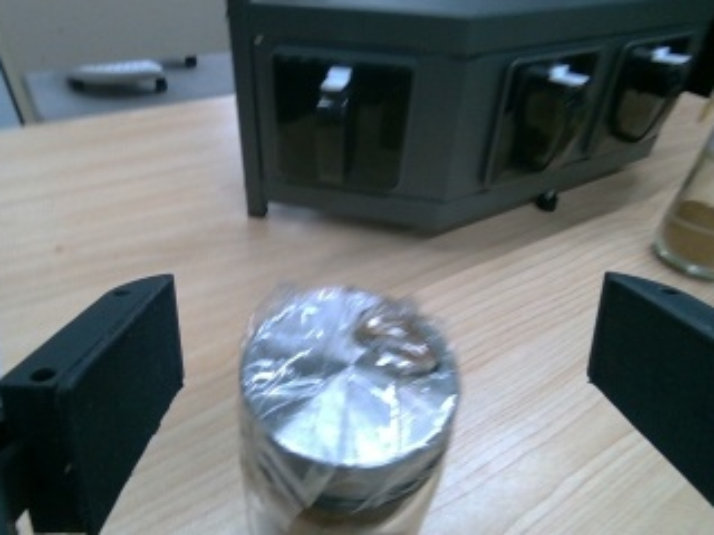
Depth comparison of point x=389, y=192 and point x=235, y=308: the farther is point x=389, y=192.
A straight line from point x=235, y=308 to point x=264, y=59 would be 152 mm long.
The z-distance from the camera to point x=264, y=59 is 291 mm.
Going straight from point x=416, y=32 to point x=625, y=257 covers 236 mm.
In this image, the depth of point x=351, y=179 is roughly 328 mm.
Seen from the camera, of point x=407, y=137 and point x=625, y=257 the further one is point x=625, y=257.
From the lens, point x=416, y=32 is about 274 mm away.
